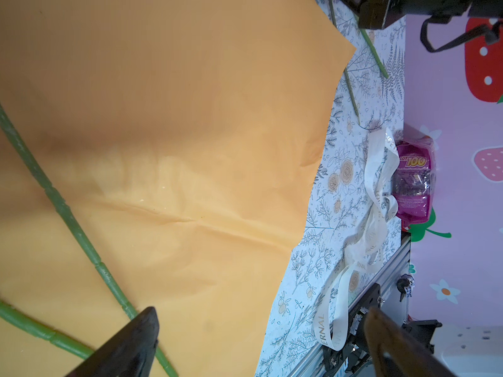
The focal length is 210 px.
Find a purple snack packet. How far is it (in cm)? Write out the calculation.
Pixel: (415, 173)
Endpoints: (413, 139), (413, 223)
Span in pixels = 223 - 139 = 84 px
Physical span ≈ 16.4 cm
Depth = focal length * physical span / span in pixels = 210 * 16.4 / 84 = 41.0 cm
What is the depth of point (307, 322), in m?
0.32
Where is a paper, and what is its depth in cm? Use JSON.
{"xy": [166, 104], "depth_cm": 16.4}
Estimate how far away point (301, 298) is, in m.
0.30
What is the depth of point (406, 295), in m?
0.52
